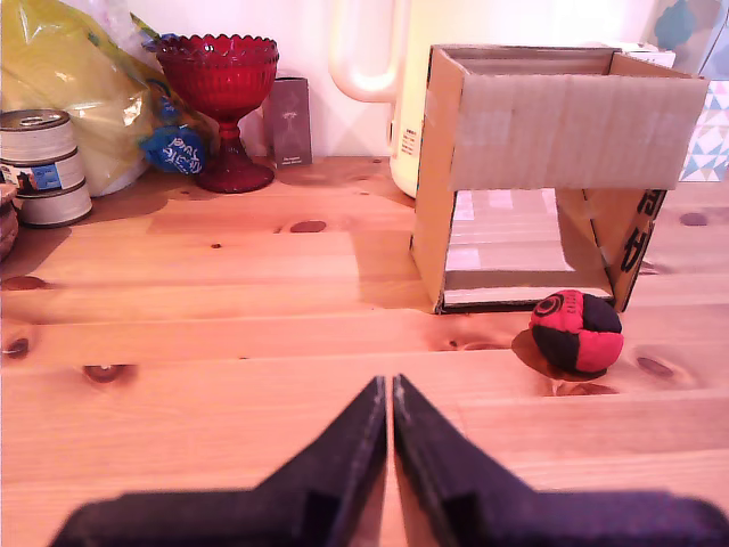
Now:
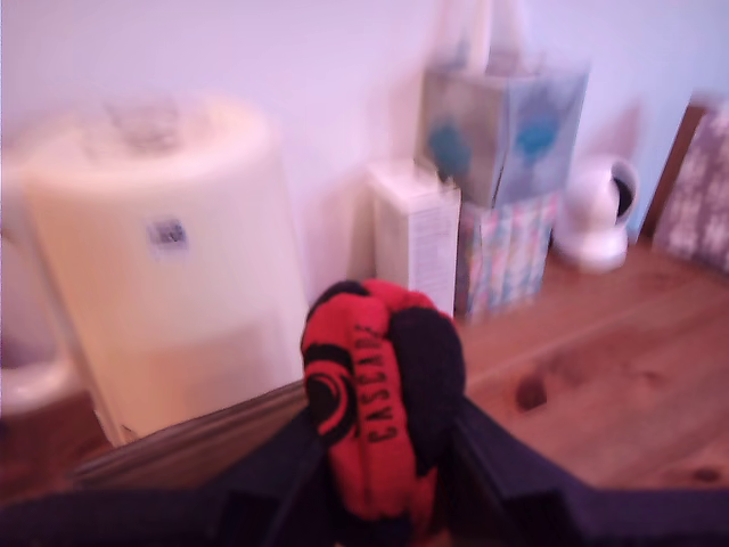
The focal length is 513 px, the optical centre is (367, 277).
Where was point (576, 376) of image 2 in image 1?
out of view
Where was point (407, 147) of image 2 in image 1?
[638, 30]
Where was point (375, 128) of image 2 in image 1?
[617, 6]
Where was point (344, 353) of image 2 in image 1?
moved
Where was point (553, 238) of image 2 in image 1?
out of view
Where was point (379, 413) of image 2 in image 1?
moved
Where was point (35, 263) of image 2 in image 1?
out of view
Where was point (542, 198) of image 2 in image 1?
out of view
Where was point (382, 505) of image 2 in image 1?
moved
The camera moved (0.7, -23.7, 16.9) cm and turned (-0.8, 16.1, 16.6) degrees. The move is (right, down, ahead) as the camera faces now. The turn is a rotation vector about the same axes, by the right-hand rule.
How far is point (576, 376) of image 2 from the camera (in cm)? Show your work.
Same point in image 1: out of view, so can't triangulate
Depth: about 47.2 cm
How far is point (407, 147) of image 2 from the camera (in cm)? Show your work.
Same point in image 1: (638, 30)
Lens distortion: small
With the camera's turn undone = (638, 30) rotated by (0.8, -16.1, -16.6) degrees = (403, -1)
Disparity in y = -1 - 147 = -148 px
Pixels from centre = -1 - 277 = -278 px
Depth = (focal length * move down - pixels from centre * move ahead) / disparity = (513 * (-23.7) - (-278) * 16.9) / (-148) = (-12158.1 - (-4698.2)) / (-148) = -7459.9 / (-148) = 50.4 cm
